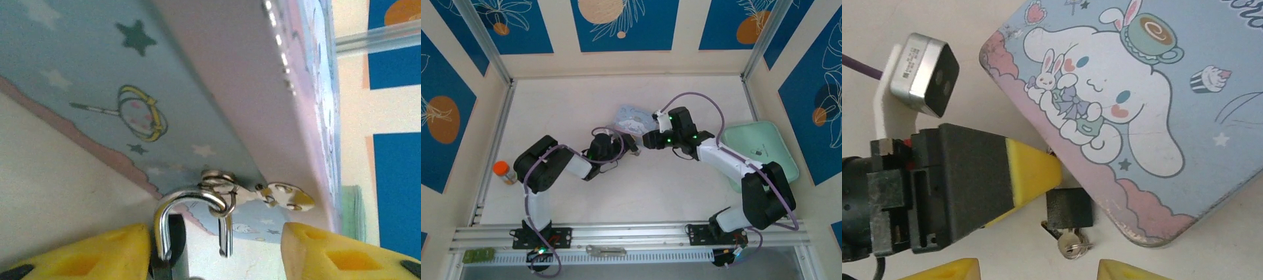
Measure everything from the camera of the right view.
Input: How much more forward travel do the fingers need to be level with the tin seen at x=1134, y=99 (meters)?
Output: Approx. 0.080 m.
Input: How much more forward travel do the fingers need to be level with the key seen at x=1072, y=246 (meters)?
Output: Approx. 0.094 m.
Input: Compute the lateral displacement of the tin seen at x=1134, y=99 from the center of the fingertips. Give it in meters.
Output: Roughly 0.048 m right for the tin seen at x=1134, y=99.
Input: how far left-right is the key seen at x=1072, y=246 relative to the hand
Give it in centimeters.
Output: 2.5 cm right, more or less.
